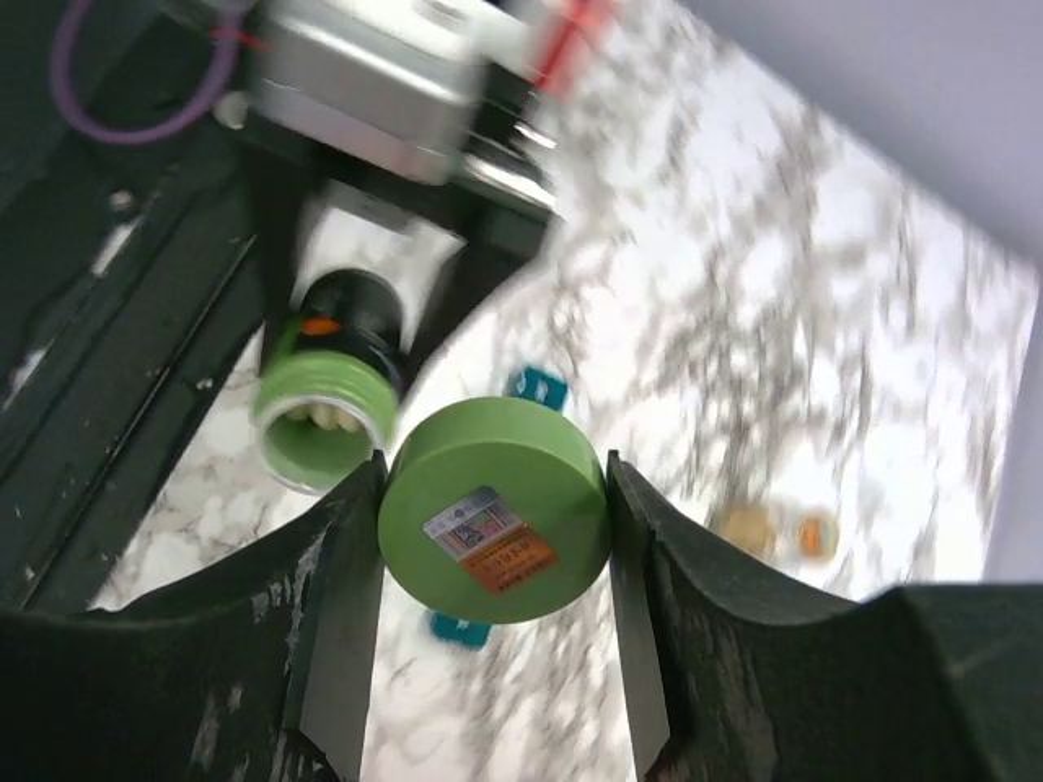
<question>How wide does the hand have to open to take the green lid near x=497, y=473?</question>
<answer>45 millimeters.</answer>
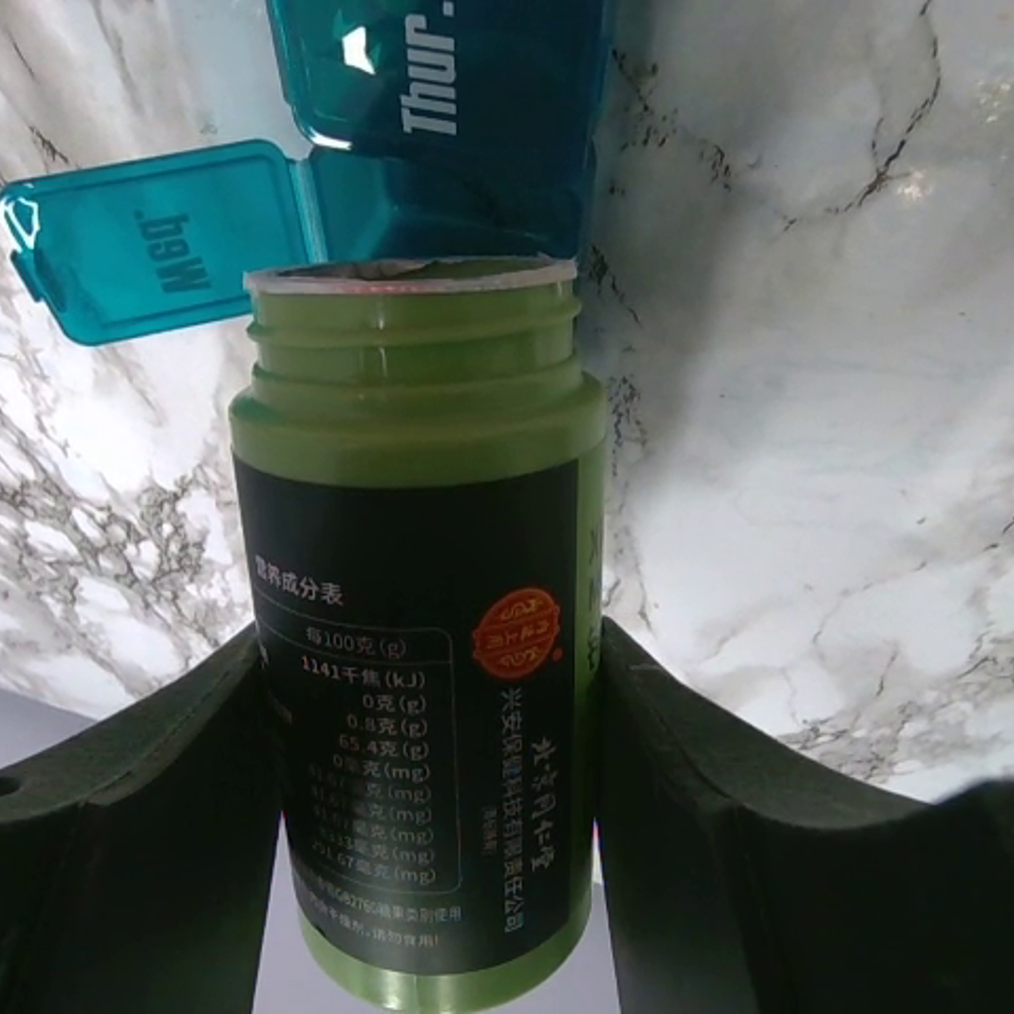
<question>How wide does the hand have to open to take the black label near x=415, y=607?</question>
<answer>39 millimeters.</answer>
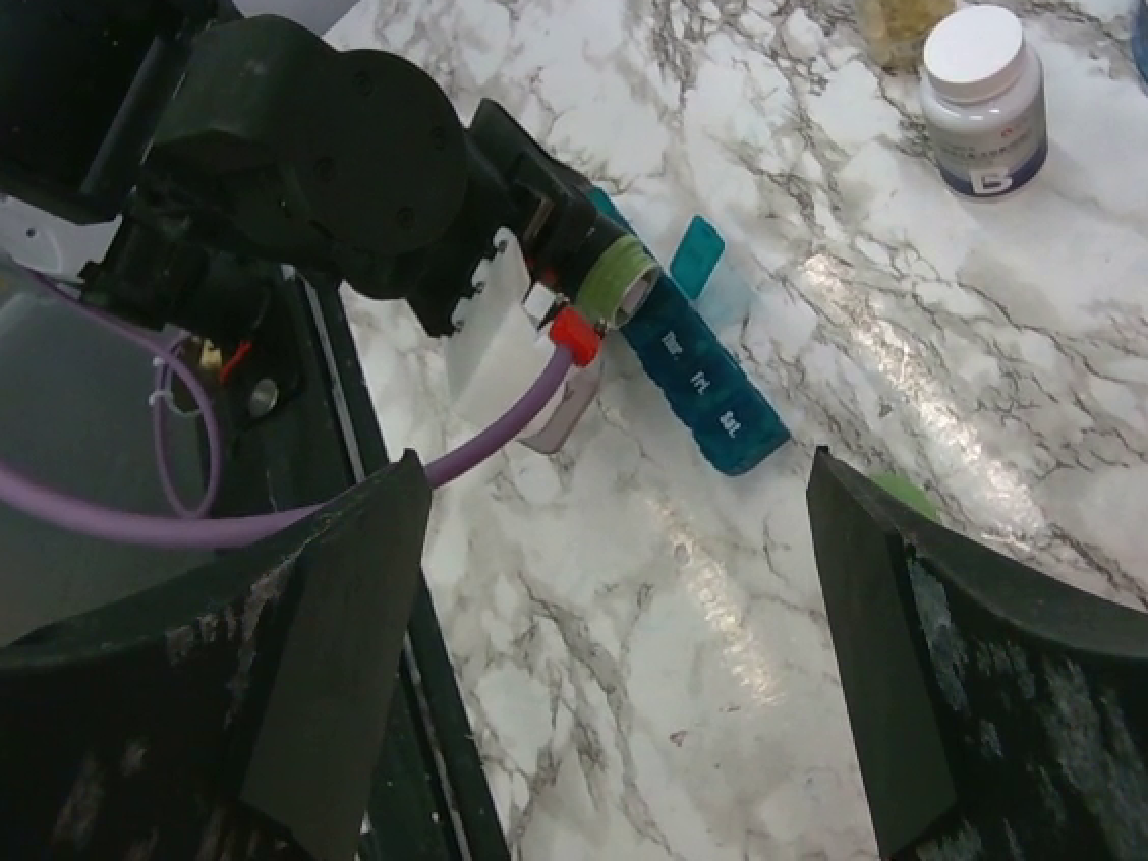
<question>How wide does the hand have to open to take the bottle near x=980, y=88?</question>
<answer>48 millimeters.</answer>
